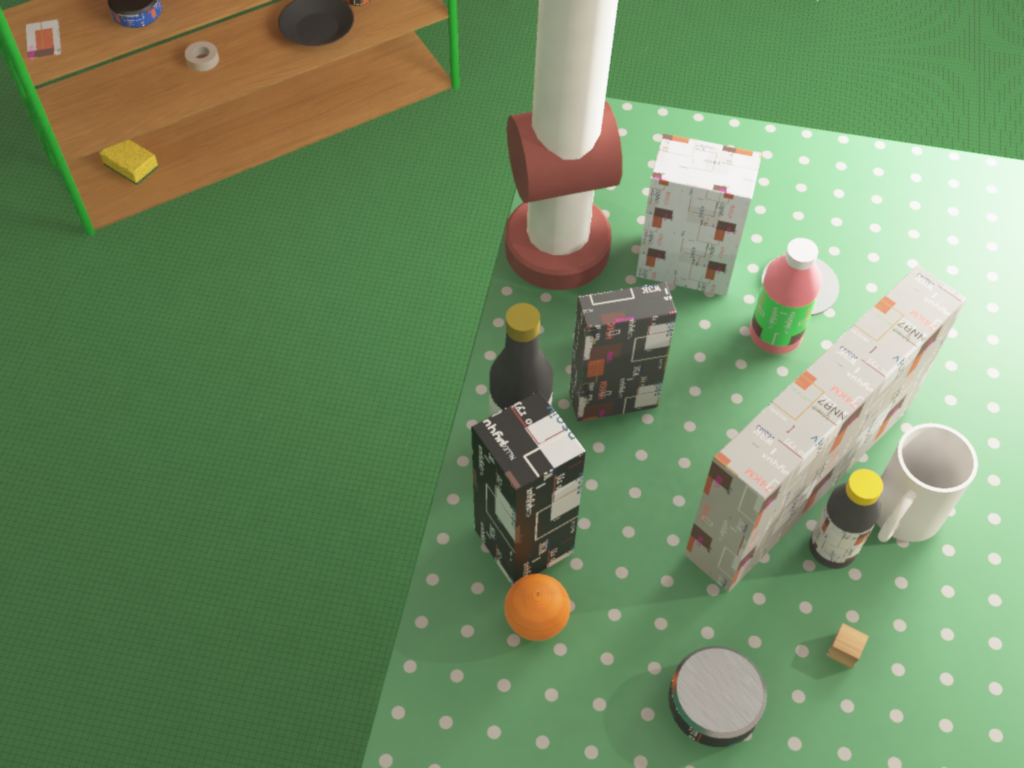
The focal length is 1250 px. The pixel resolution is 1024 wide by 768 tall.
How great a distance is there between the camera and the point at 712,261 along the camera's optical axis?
4.425ft

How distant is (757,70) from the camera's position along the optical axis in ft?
8.569

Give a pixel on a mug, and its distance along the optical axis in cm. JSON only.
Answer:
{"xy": [931, 466], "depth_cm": 123.3}

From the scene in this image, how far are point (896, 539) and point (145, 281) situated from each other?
1.538 m

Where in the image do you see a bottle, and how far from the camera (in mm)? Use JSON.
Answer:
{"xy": [847, 520], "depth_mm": 1136}

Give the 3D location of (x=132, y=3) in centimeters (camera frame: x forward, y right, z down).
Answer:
(210.3, -64.1, -64.3)

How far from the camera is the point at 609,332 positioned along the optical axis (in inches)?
46.17

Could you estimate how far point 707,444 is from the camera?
1288 millimetres

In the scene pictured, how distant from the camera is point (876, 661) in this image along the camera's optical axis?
1.163 metres

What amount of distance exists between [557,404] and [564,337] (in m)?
0.087

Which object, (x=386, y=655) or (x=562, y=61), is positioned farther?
(x=386, y=655)

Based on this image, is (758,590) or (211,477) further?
(211,477)

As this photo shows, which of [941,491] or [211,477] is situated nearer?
[941,491]

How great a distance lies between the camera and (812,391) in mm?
1092

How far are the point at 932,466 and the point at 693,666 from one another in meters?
0.325

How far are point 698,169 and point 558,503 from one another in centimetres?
39.6

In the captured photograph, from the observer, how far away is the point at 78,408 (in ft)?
7.043

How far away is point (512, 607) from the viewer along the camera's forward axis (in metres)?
1.140

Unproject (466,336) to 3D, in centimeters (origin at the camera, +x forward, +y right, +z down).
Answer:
(223.6, -8.2, -8.5)
